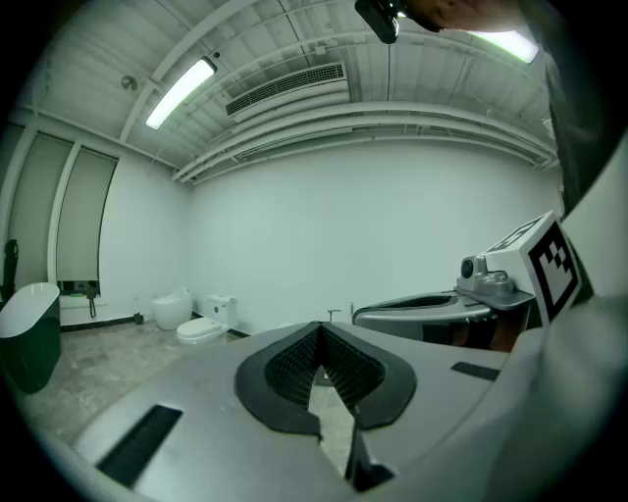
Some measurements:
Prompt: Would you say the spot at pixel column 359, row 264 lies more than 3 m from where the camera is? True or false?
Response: False.

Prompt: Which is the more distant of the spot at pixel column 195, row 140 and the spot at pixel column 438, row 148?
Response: The spot at pixel column 195, row 140, it's more distant.

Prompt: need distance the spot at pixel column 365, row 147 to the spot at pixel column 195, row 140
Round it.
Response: It's about 2.4 m.

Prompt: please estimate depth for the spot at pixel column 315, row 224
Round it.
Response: Roughly 1.6 m.

